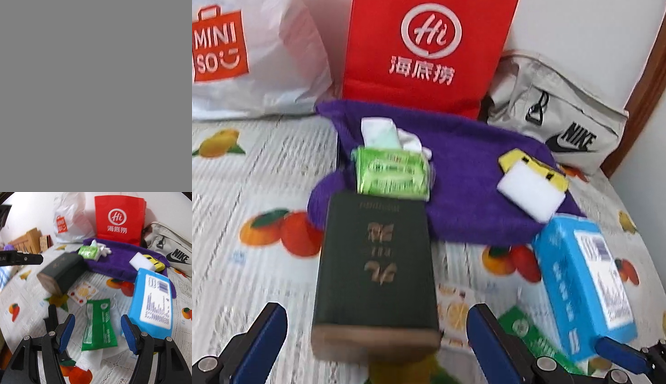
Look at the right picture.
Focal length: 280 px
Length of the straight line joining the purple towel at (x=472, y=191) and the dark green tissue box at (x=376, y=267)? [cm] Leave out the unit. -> 21.3
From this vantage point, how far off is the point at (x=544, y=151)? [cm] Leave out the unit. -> 45.9
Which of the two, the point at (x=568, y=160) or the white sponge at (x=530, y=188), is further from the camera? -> point at (x=568, y=160)
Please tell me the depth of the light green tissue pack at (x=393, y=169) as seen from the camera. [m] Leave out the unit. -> 0.273
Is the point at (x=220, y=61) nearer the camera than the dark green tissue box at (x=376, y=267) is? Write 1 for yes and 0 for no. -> 0
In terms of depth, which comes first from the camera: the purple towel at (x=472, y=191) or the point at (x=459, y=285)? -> point at (x=459, y=285)
